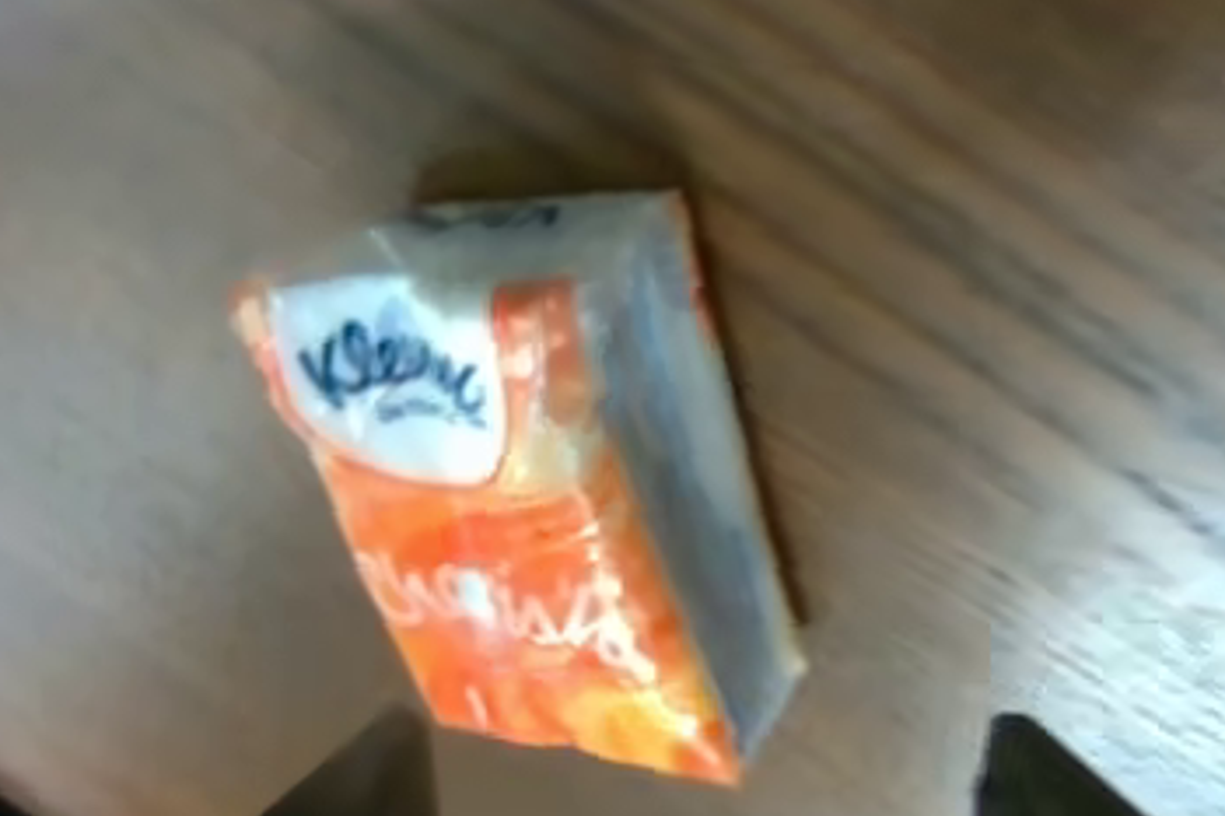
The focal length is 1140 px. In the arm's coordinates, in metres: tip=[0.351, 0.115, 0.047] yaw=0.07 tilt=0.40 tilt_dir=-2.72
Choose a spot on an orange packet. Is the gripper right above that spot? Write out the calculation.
Orange packet: at (488, 362)
Where the gripper would land: (877, 400)
Gap right in the image ≈ -0.031 m
Gap up in the image ≈ 0.019 m
Image right, in the arm's axes = (cos(yaw), sin(yaw)) = (cos(0.07), sin(0.07)) = (0.998, 0.070)
Image up, in the arm's axes = (-sin(yaw), cos(yaw)) = (-0.070, 0.998)
Move = gap right · image right + gap up · image up = -0.031 · (0.998, 0.070) + 0.019 · (-0.070, 0.998) = (-0.032, 0.017) m
Goal = tip + move = (0.351, 0.115) + (-0.032, 0.017) = (0.319, 0.132) m
Distance to move = √((-0.032)² + 0.017²) = 0.036 m
Lined up (within 0.02 m)? 0.036 ≥ 0.02, so no
